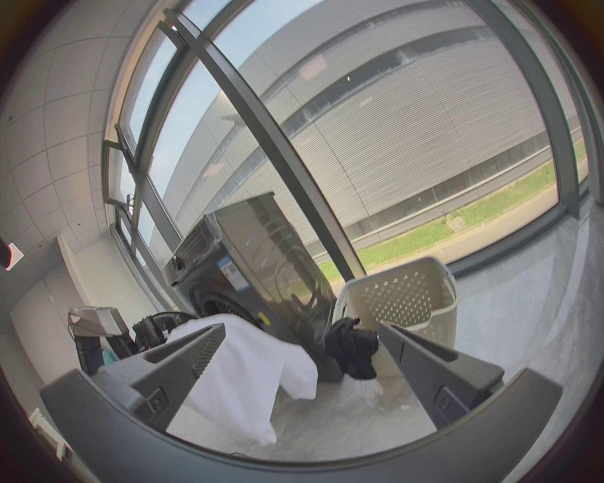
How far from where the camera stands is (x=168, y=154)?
44.37 inches

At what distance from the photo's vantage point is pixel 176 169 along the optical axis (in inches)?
46.15

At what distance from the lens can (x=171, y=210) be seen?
4.680ft

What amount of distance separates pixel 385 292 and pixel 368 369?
306 millimetres

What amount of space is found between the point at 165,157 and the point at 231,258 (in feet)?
5.081

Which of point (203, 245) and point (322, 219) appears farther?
point (322, 219)

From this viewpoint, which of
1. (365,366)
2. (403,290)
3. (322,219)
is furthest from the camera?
(322,219)

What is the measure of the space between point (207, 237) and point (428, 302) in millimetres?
818

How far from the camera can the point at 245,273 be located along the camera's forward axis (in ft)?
1.465

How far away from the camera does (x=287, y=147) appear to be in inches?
28.84

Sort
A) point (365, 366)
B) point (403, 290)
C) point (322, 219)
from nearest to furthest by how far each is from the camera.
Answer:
point (365, 366), point (403, 290), point (322, 219)

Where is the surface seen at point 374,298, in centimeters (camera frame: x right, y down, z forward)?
(30.9, 24.6, 63.0)

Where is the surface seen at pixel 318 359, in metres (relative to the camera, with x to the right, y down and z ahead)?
(0.069, 0.454, 0.533)

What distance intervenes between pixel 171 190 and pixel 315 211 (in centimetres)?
151.2

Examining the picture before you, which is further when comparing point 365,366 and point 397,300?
point 397,300

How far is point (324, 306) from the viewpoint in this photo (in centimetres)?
72.0

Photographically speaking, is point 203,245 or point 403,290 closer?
point 203,245

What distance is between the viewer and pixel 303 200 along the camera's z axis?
0.706 meters

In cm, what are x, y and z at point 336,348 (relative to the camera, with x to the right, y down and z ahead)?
(10.2, 30.8, 40.6)

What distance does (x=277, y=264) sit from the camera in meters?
0.577

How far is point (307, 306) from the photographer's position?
0.615m

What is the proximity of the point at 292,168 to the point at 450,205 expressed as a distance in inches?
36.07

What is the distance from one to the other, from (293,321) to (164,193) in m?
1.839
